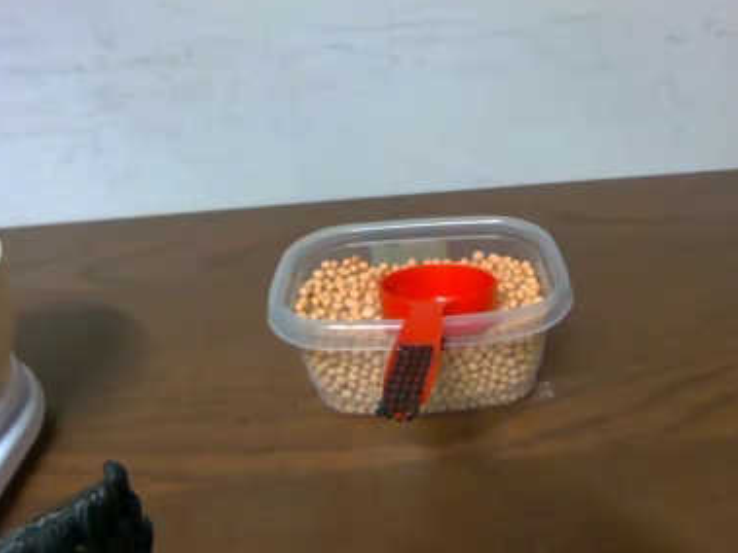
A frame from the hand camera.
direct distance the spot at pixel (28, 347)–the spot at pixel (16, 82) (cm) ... 24.9
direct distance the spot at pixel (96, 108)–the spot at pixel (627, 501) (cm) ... 52.8
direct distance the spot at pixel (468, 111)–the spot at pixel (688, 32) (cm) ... 20.7
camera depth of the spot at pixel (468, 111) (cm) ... 57.5
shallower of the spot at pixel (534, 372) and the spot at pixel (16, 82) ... spot at pixel (534, 372)
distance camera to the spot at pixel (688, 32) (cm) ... 53.6
